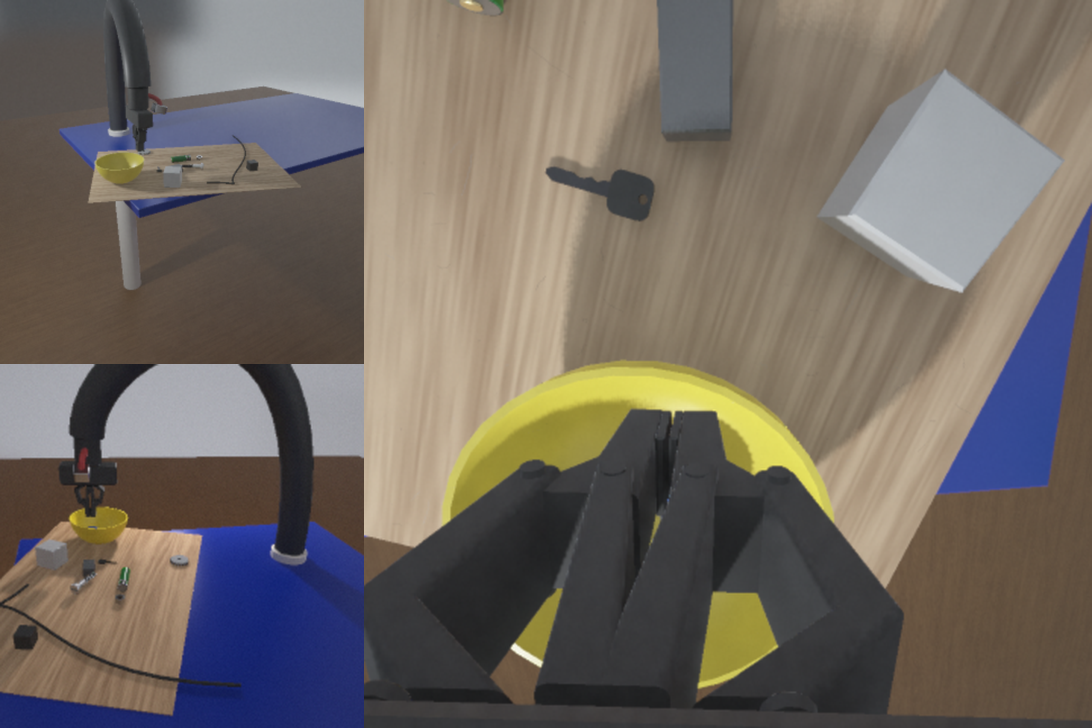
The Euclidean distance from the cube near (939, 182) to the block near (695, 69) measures 4 inches.
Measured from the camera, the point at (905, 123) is 6 inches away.
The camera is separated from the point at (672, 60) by 6 inches.
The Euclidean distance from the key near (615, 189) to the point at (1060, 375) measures 9 inches.
